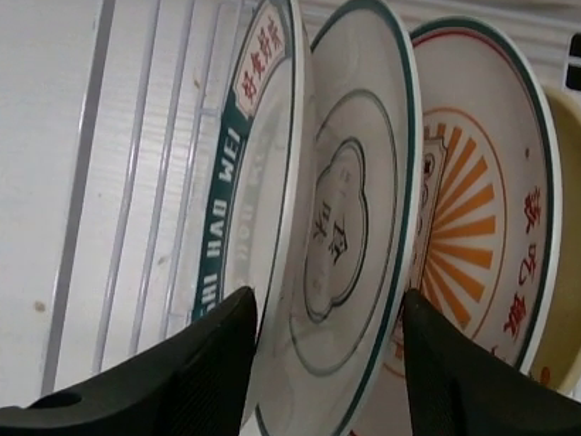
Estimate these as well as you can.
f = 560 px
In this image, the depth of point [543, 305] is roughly 14.0 centimeters.
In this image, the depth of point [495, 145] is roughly 18.7 centimeters.
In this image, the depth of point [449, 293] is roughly 20.0 centimeters.
